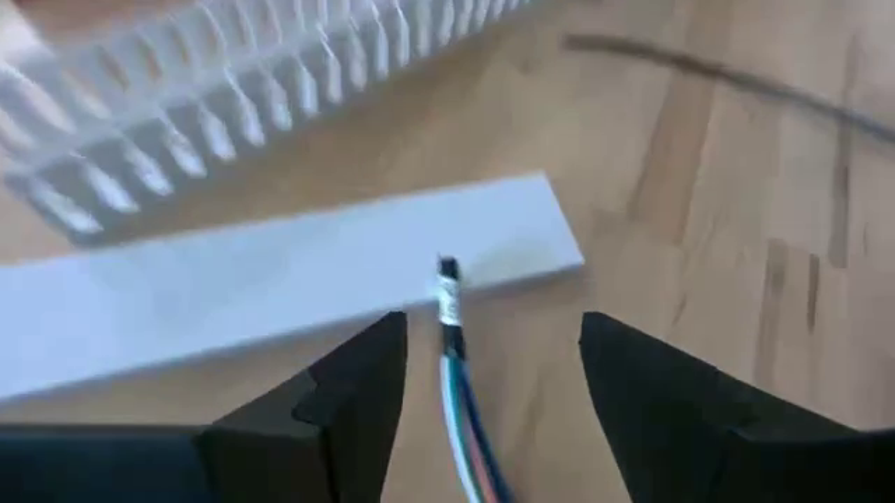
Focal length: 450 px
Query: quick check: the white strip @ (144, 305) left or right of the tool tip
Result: left
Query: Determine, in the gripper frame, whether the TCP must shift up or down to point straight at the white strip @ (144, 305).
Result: down
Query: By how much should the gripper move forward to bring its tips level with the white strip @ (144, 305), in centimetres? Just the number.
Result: 6.1
